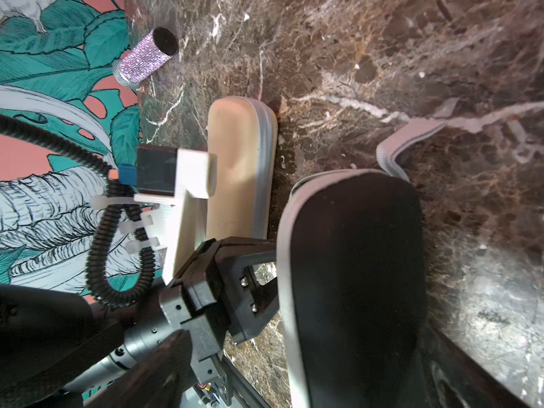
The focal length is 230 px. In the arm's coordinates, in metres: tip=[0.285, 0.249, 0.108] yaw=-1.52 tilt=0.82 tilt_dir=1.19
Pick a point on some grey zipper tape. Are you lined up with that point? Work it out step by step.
Grey zipper tape: at (421, 128)
Where the gripper would land, going straight down: (313, 342)
Gap right in the image ≈ 0.006 m
Gap up in the image ≈ 0.090 m
Image right, in the arm's axes = (cos(yaw), sin(yaw)) = (cos(-1.52), sin(-1.52)) = (0.051, -0.999)
Image up, in the arm's axes = (-sin(yaw), cos(yaw)) = (0.999, 0.051)
Move = gap right · image right + gap up · image up = 0.006 · (0.051, -0.999) + 0.090 · (0.999, 0.051) = (0.090, -0.001) m
New position = tip + move = (0.285, 0.249) + (0.090, -0.001) = (0.375, 0.248) m
Length of the move = √(0.090² + (-0.001)²) = 0.090 m
Lined up (within 0.02 m)? 0.090 ≥ 0.02, so no
